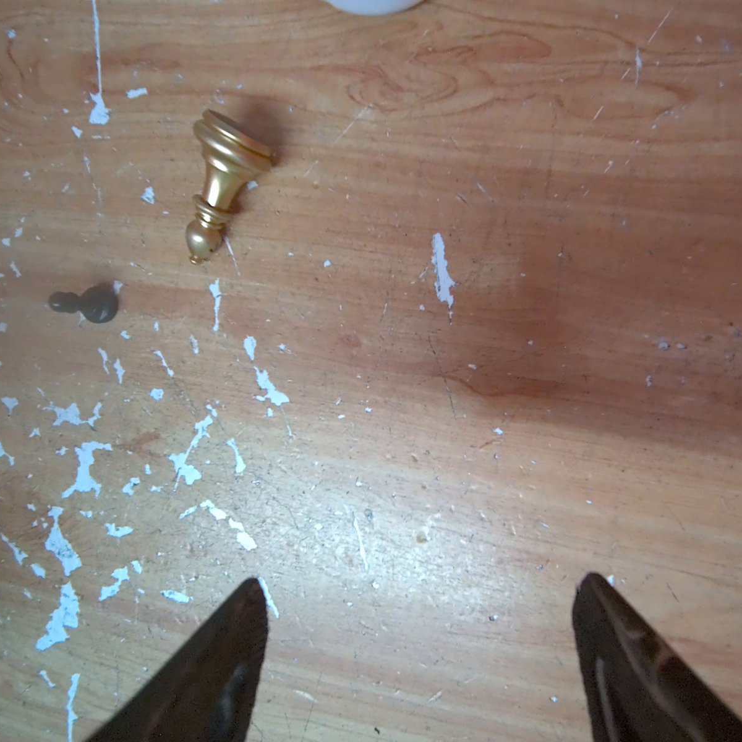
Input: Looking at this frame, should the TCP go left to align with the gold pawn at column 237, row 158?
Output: yes
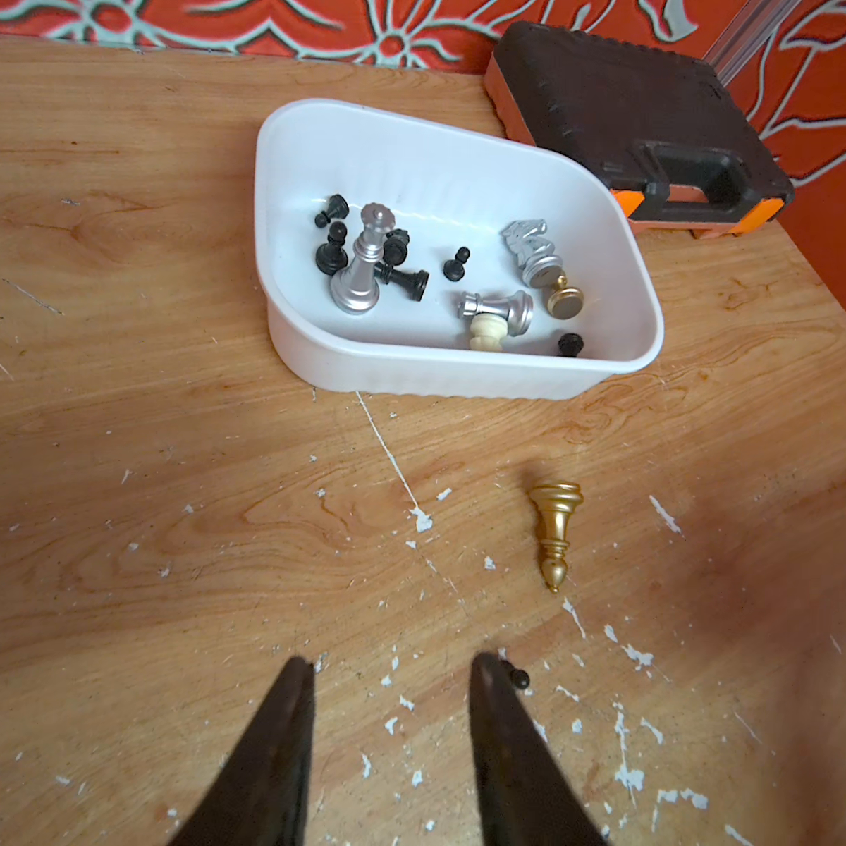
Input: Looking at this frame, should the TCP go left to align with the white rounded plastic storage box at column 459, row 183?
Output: no
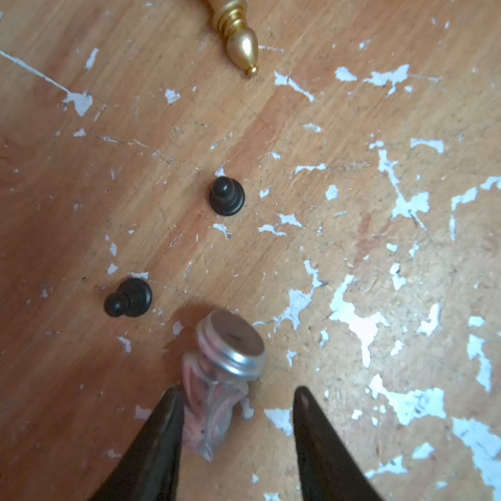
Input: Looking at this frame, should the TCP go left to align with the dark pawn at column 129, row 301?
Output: yes
